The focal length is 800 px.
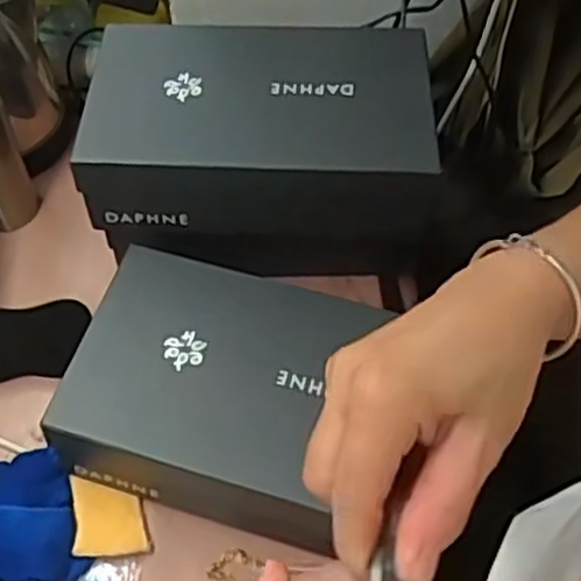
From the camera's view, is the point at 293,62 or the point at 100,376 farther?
the point at 293,62

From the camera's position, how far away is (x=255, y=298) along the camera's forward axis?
66.2 cm

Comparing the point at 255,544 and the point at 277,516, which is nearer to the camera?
the point at 277,516

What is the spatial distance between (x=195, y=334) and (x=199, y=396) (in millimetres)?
51

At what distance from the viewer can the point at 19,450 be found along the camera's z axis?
695mm

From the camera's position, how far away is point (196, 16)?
848 mm

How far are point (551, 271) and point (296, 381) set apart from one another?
311 mm

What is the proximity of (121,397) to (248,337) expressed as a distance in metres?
0.110

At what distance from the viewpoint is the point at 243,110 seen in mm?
667

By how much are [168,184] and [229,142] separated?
0.205 ft

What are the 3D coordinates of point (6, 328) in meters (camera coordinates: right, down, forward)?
(-0.268, 0.036, 0.743)

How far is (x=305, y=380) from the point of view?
0.629 metres

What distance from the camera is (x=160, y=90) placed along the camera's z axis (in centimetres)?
67.3

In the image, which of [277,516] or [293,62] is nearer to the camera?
[277,516]

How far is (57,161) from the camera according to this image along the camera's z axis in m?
0.882

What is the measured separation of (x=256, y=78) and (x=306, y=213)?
0.126 metres

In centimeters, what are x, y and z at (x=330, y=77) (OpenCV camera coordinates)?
(3.4, -18.4, 68.1)

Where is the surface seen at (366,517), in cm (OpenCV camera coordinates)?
(2.7, 8.3, 30.6)

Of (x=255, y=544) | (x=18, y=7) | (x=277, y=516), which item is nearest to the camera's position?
(x=277, y=516)

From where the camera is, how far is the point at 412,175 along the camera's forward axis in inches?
25.10

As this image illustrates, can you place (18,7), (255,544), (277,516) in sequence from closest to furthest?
1. (277,516)
2. (255,544)
3. (18,7)

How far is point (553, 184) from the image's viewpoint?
2.895 ft

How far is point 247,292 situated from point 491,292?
1.146 ft
